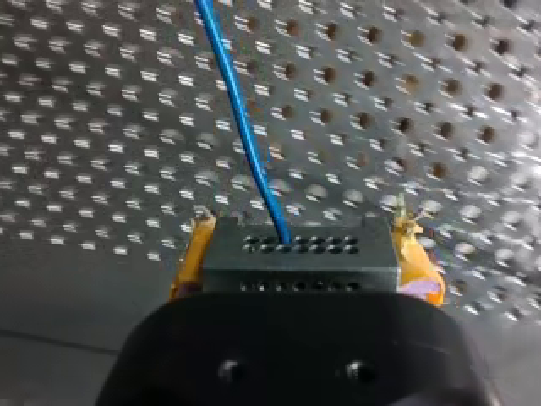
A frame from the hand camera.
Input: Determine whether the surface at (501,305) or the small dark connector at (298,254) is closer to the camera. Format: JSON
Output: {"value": "small dark connector at (298,254)"}
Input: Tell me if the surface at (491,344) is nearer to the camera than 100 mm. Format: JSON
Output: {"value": false}
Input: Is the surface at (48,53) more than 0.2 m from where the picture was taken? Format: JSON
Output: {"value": true}
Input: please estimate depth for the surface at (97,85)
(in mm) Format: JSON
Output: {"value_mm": 278}
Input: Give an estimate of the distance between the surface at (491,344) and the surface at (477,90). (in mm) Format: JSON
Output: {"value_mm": 137}
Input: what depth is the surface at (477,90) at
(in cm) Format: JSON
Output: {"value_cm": 23.9}
